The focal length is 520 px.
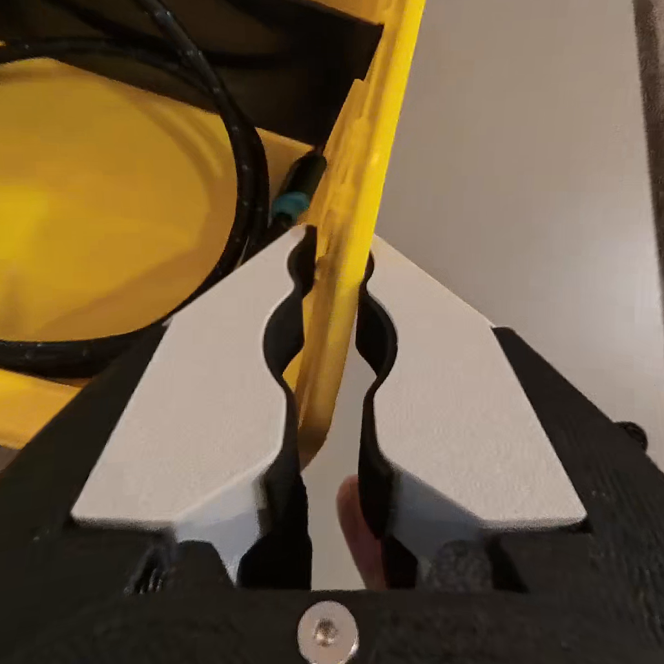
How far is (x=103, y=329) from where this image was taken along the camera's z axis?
0.191m

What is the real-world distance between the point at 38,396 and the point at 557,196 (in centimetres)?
23.3

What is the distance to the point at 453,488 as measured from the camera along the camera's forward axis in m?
0.070

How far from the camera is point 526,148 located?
0.253m

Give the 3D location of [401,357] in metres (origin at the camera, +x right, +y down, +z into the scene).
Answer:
(0.012, 0.004, 0.090)

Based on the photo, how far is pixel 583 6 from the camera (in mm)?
284

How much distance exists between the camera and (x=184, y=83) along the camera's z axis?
0.198m

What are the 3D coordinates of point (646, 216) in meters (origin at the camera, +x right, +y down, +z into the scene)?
(0.157, -0.060, 0.254)

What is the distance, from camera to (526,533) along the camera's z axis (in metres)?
0.066

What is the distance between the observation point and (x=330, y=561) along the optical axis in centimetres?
19.5

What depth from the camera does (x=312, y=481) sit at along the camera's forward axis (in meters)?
0.200

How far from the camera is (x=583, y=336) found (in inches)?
9.17

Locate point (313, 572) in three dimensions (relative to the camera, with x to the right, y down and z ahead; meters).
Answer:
(-0.006, 0.082, 0.193)
